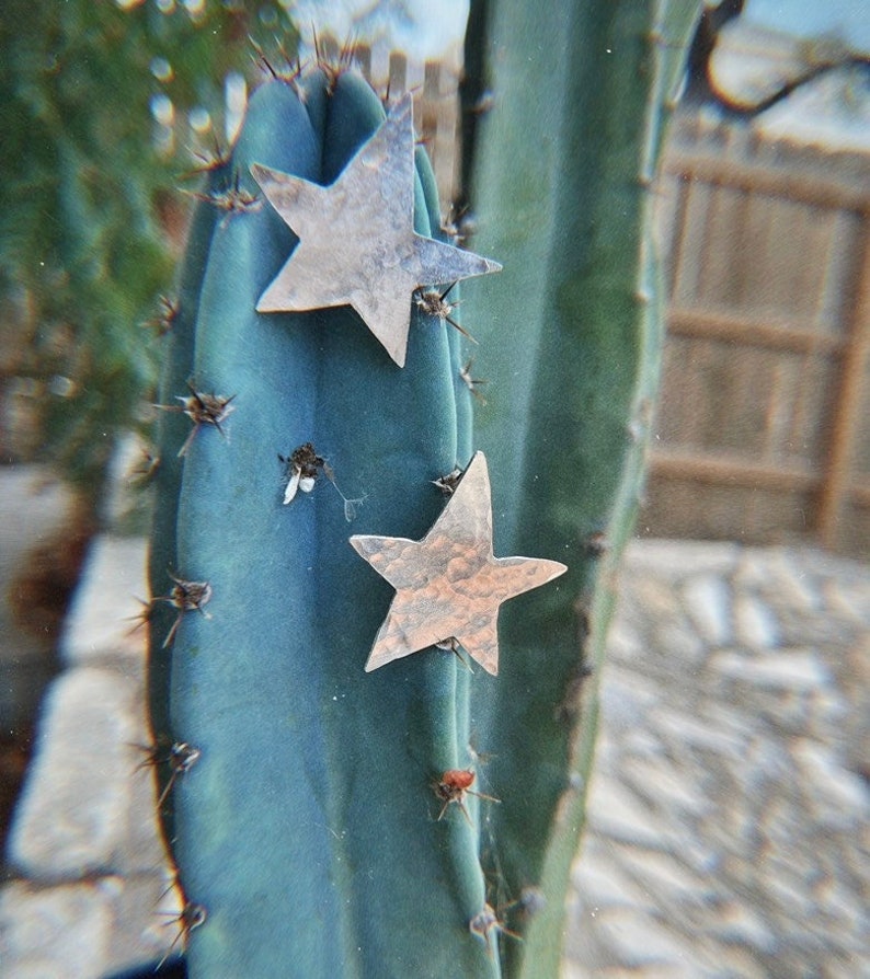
Measure how far the spot at (409, 490) and the rock at (79, 779) are from each other. (in centimeters) About 50.3 centimetres
Measure how far the spot at (8, 702) and the spot at (3, 133) are from each other. (in centimeters) About 53.0 centimetres
What's the z-distance of the rock at (79, 779) from the camera? (in centimeters) About 89.7 centimetres
Depth estimate for the spot at (90, 161), please. (in centimeters) About 79.5 centimetres
Estimate the camera's range to the spot at (409, 490). (in centimeters) About 67.6 centimetres
Distance of the spot at (3, 133) from the lens? (in centimeters) About 75.7 centimetres
From the camera, how far is the spot at (8, 702)? (in centimeters) About 86.6 centimetres
